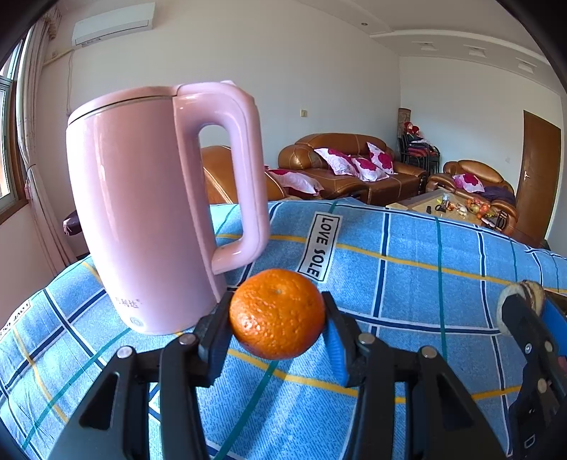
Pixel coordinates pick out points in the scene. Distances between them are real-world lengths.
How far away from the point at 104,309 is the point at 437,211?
1.770 meters

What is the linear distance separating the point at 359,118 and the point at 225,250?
346.1cm

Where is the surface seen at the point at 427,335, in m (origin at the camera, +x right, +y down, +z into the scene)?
(0.144, 0.102, 0.162)

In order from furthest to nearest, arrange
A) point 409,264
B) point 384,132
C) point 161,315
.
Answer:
point 384,132
point 409,264
point 161,315

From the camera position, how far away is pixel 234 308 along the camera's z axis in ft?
0.299

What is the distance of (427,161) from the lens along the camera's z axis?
2939 mm

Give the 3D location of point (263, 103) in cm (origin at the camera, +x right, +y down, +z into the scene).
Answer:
(-20.0, -137.0, 206.4)

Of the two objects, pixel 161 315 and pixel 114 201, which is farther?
pixel 161 315

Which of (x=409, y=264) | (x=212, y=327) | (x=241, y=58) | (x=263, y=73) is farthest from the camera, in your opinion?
(x=263, y=73)

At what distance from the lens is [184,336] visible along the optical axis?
0.234 feet

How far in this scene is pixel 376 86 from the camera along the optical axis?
290.2 centimetres

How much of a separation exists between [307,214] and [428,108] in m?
4.486

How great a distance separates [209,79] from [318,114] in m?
1.442

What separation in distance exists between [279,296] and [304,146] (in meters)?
2.405

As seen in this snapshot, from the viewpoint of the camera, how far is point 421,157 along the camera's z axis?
2.987 metres

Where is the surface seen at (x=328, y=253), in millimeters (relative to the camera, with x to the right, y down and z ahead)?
(53, 27, 249)

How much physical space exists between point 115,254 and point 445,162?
4484 millimetres

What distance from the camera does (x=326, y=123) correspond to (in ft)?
8.618

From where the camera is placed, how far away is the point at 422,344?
0.507ft

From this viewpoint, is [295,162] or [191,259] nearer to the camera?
[191,259]

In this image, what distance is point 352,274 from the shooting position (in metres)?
0.224

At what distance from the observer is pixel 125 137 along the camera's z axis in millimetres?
108
